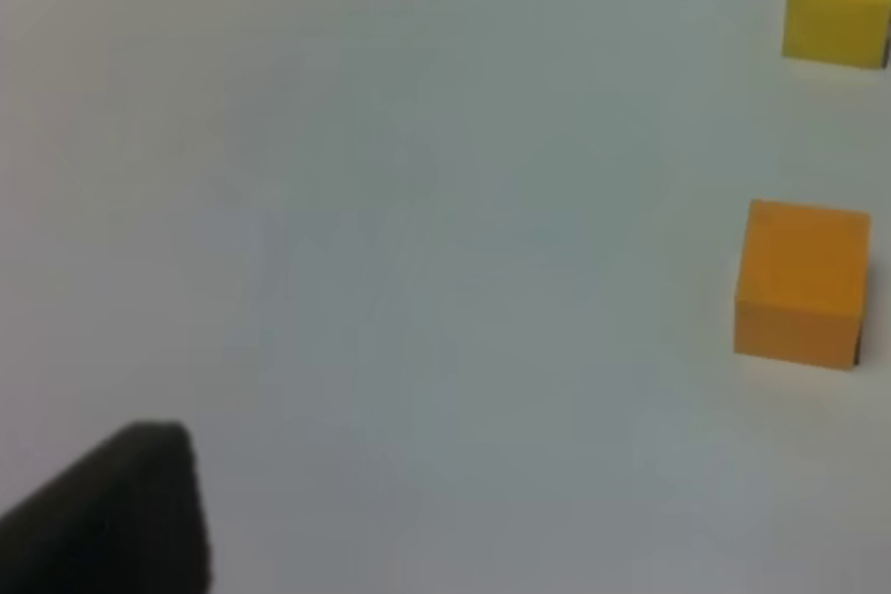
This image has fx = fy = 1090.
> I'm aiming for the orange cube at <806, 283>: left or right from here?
right
